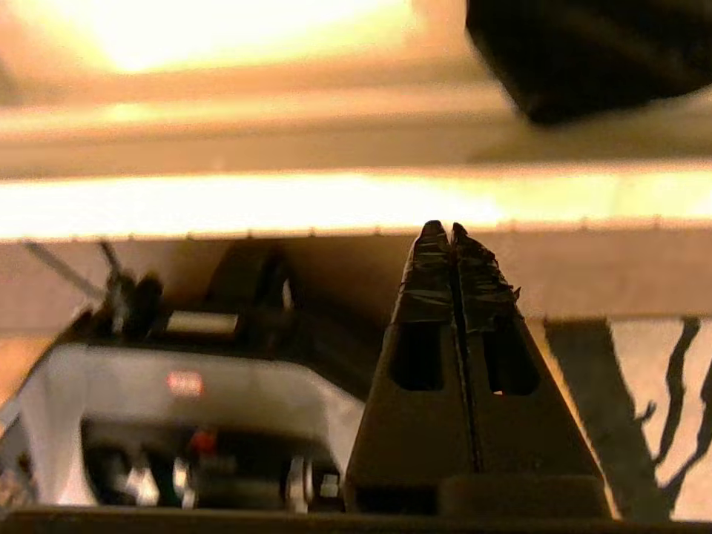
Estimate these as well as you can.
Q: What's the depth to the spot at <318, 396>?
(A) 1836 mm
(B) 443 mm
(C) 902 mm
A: (B) 443 mm
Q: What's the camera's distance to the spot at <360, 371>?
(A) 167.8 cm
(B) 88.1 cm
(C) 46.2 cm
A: (C) 46.2 cm
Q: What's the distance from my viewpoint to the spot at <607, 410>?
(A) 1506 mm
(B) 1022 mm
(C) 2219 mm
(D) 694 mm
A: (D) 694 mm
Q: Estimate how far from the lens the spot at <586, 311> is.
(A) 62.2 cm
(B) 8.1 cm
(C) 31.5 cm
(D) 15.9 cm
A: (A) 62.2 cm
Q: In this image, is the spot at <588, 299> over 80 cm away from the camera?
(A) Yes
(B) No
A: (B) No
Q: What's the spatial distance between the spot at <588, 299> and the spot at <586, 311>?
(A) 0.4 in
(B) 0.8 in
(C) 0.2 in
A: (B) 0.8 in
